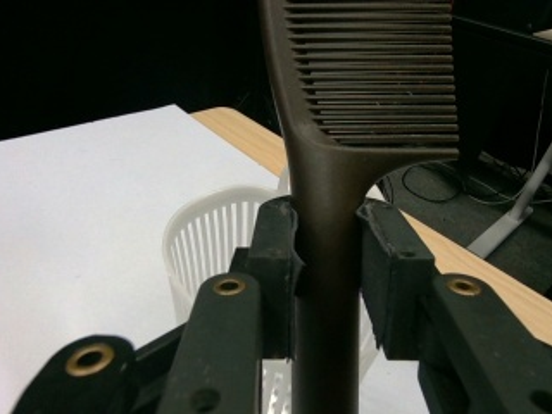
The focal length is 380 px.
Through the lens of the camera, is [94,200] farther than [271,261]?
Yes

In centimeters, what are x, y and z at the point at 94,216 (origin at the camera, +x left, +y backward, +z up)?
(17.0, -36.0, -0.9)

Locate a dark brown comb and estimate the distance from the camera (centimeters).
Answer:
(335,147), 9.2 centimeters

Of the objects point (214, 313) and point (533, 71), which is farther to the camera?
point (533, 71)

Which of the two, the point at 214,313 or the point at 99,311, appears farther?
the point at 99,311

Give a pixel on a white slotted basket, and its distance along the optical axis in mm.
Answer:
[200, 232], 247 mm

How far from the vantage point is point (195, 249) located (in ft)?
0.81

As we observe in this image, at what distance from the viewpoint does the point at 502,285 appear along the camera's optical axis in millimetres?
356

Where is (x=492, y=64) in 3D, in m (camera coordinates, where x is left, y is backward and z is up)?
(-0.756, -1.265, 0.498)

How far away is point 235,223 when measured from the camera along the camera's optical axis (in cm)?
25.9

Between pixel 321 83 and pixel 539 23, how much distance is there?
4.698 feet

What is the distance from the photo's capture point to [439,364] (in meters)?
0.07

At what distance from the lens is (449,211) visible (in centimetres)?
154.2

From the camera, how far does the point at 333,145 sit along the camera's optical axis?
0.09m

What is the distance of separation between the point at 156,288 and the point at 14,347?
0.09 metres

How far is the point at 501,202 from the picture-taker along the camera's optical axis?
5.245 feet

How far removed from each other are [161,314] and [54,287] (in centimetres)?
8.7

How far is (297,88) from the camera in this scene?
3.74 inches

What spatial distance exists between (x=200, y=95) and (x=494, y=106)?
1.05 m
